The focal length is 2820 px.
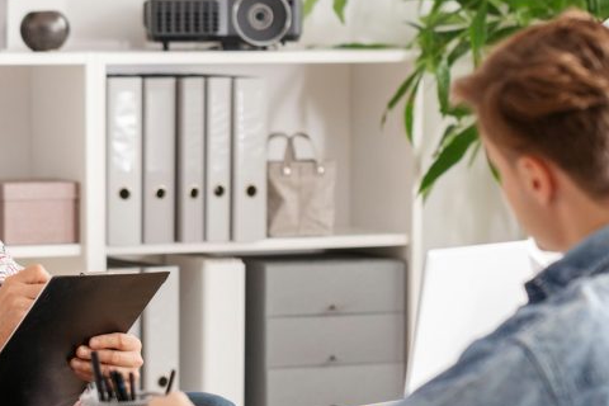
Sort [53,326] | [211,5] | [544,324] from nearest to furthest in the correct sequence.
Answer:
[544,324] < [53,326] < [211,5]

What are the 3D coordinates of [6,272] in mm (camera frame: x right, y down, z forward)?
(-491, 114, 4675)

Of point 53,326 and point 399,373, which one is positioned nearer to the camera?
point 53,326

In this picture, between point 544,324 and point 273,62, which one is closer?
point 544,324

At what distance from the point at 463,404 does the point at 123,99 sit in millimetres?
3510

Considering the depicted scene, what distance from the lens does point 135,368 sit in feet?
12.8

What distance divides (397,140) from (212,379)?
0.76m

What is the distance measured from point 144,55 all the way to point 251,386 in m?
0.80

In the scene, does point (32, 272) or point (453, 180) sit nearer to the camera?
point (32, 272)

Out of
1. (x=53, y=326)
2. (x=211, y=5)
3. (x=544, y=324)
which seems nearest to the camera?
(x=544, y=324)

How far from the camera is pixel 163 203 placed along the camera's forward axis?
19.5 feet

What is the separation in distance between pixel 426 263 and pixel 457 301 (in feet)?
0.34

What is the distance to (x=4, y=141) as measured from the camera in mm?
6185

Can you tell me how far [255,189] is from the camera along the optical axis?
240 inches

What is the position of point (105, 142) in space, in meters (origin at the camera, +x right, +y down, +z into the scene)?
(-0.41, -0.12, 5.84)

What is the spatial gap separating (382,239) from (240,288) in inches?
16.1

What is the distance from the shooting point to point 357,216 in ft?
22.1

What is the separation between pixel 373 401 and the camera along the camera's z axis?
621cm

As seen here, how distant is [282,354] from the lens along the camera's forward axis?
614 cm

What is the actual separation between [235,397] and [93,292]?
7.99ft

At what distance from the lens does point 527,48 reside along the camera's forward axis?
2571mm

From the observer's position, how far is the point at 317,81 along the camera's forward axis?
21.9 ft

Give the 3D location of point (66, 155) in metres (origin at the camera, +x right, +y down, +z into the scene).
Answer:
(-0.50, -0.10, 5.96)
